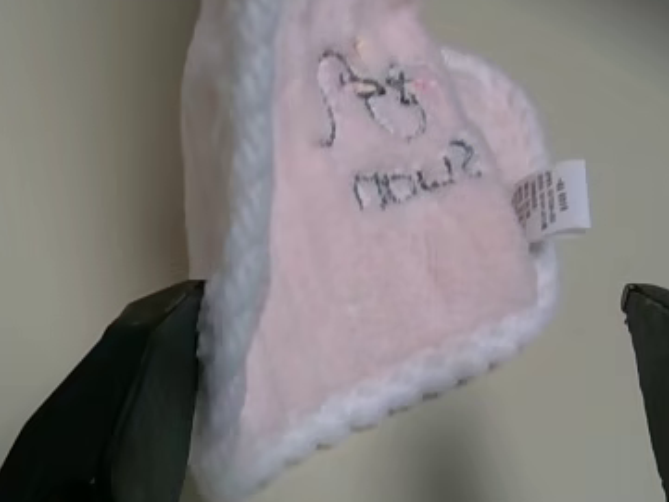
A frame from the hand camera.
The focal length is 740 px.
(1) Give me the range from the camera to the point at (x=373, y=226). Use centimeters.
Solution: Around 19.6 cm.
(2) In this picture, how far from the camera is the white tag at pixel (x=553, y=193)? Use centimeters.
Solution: Looks like 21.3 cm.
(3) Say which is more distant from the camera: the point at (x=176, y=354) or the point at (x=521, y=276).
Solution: I think the point at (x=521, y=276).
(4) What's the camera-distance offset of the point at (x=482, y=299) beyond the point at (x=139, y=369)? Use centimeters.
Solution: About 11.1 cm.
